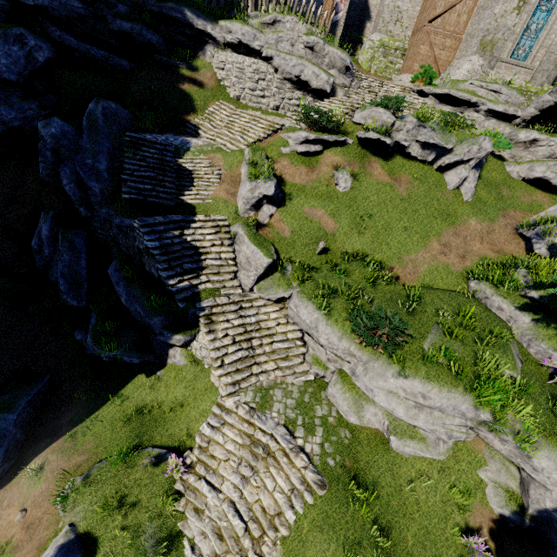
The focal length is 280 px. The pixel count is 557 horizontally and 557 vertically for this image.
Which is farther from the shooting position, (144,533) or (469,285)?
(469,285)

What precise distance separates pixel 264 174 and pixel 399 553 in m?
13.8

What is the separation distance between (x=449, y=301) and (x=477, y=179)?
352 inches

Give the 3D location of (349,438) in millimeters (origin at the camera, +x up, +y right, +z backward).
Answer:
(-5363, 2382, -9352)

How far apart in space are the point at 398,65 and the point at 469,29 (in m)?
5.11

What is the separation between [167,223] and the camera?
39.3 feet

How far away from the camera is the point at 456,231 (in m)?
14.8

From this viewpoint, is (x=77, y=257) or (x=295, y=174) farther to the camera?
(x=295, y=174)

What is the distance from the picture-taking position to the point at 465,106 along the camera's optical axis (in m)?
19.3

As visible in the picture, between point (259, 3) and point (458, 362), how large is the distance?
80.3 ft

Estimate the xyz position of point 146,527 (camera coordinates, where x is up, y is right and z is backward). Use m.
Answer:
(-6.96, -3.68, -7.77)

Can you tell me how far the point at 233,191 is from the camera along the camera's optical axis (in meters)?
13.8

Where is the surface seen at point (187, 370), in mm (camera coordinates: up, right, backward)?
(-3513, -3480, -10656)

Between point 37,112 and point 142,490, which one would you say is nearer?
point 142,490

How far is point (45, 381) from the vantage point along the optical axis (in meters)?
11.2

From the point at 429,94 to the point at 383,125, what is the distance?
961cm

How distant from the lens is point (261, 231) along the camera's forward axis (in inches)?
522

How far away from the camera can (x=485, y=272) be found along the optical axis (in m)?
13.4

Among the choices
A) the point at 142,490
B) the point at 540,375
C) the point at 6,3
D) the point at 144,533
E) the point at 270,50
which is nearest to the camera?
the point at 144,533

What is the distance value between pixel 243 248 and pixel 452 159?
1244 cm

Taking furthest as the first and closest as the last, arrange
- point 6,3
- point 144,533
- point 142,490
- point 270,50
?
1. point 270,50
2. point 6,3
3. point 142,490
4. point 144,533

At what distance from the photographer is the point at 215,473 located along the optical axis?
340 inches

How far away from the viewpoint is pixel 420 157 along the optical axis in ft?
51.4
